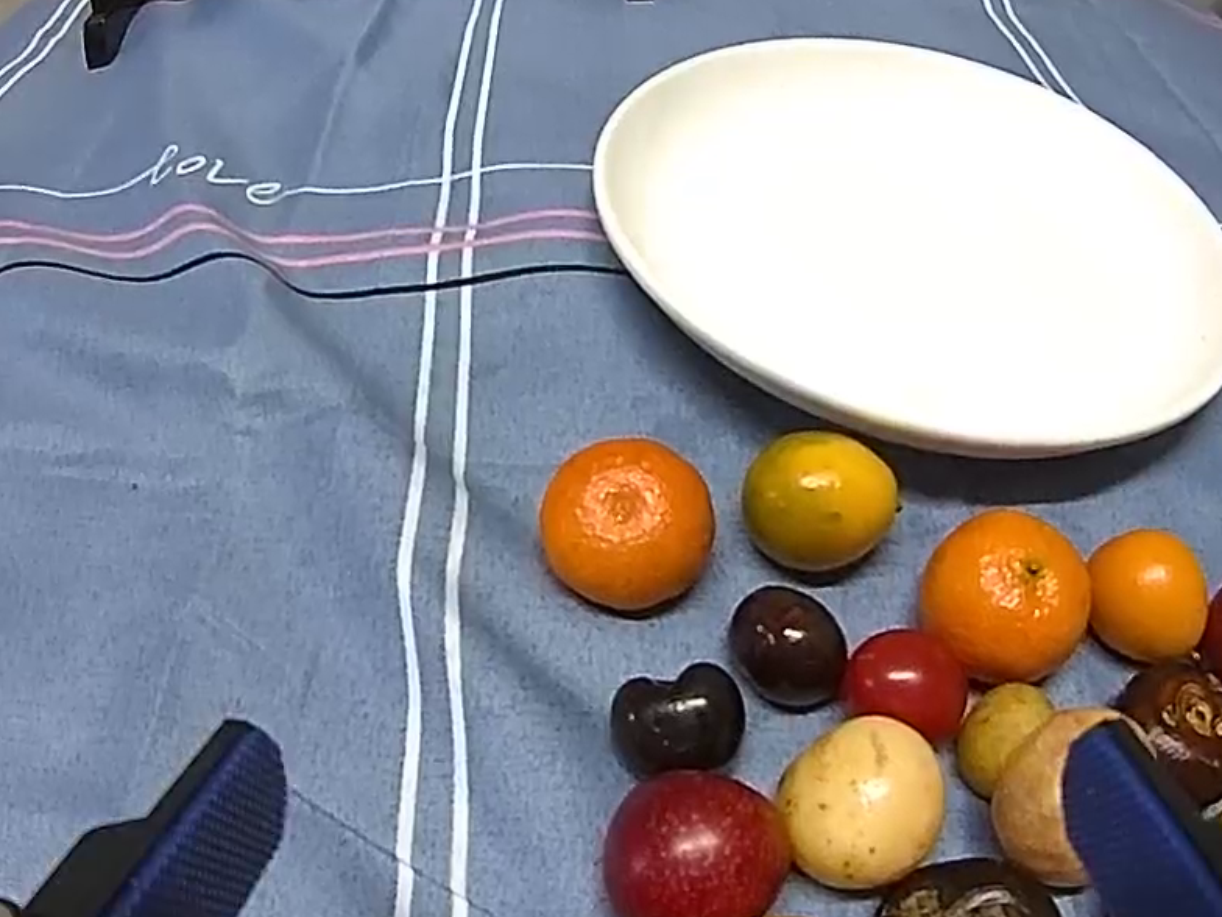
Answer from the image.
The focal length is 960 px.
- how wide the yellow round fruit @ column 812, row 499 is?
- Roughly 4.0 cm.
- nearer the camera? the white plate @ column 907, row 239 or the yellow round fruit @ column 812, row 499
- It looks like the yellow round fruit is nearer.
